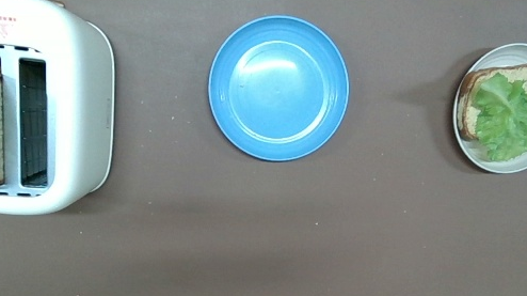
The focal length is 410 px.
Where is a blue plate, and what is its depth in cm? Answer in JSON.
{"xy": [278, 77], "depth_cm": 59.2}
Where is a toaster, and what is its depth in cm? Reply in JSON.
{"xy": [53, 60], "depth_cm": 40.8}
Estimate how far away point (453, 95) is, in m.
0.644
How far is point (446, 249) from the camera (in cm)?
69.8
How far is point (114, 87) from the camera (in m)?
0.569
